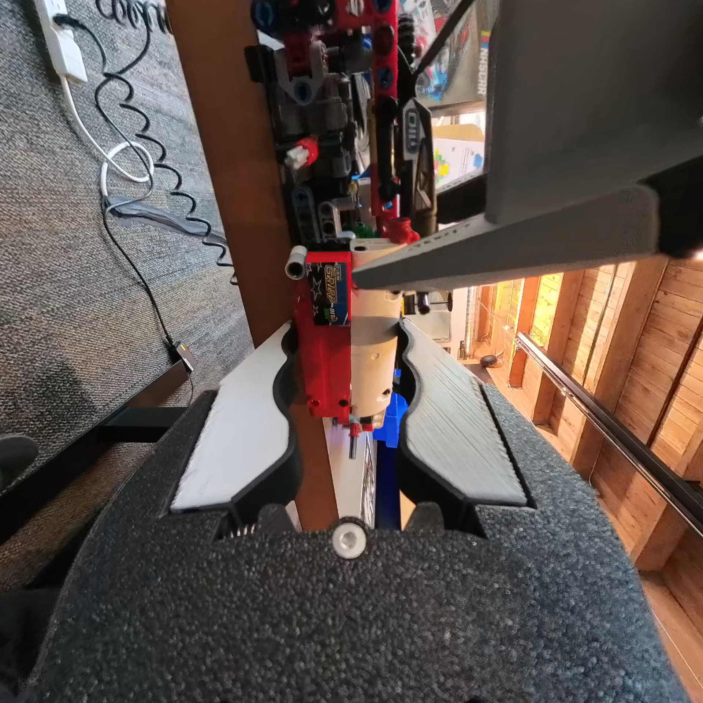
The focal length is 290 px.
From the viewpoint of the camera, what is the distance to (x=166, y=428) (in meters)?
0.68

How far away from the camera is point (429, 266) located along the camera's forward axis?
0.08 m

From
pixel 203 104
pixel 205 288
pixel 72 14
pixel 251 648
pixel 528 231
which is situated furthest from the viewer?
pixel 205 288

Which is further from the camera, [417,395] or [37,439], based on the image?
[37,439]

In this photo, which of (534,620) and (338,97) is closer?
(534,620)

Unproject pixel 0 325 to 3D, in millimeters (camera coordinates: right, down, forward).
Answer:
(-652, -48, 548)

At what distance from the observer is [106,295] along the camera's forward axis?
0.75 metres

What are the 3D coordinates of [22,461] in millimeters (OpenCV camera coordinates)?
(-575, 193, 516)

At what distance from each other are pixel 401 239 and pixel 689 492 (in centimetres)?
382.9

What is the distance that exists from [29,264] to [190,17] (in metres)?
0.77

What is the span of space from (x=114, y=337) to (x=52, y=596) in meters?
0.54

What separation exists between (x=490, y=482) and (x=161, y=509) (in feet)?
0.23

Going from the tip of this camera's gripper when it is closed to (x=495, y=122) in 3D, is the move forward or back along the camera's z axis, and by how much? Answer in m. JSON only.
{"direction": "back", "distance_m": 0.094}

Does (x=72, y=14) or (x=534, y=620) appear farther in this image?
(x=72, y=14)

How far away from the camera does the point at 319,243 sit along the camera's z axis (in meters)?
0.13

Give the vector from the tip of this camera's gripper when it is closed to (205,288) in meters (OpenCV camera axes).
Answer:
(-0.575, -0.236, 1.014)

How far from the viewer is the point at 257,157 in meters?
0.12

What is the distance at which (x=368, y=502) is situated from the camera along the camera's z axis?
0.44 m

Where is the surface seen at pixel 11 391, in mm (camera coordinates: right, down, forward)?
(-645, 77, 560)

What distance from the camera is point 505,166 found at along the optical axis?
0.06 metres

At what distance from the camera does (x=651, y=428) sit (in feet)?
10.53

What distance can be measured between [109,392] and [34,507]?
0.874 ft

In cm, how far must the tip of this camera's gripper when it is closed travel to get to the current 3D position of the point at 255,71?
10.2

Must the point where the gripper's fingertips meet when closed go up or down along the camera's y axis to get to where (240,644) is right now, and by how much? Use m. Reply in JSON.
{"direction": "down", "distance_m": 0.054}

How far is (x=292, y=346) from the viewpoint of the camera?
0.406 ft

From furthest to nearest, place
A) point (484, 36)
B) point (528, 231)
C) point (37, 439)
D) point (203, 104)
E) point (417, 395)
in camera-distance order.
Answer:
1. point (37, 439)
2. point (484, 36)
3. point (203, 104)
4. point (417, 395)
5. point (528, 231)

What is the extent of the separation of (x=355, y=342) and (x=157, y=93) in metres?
1.31
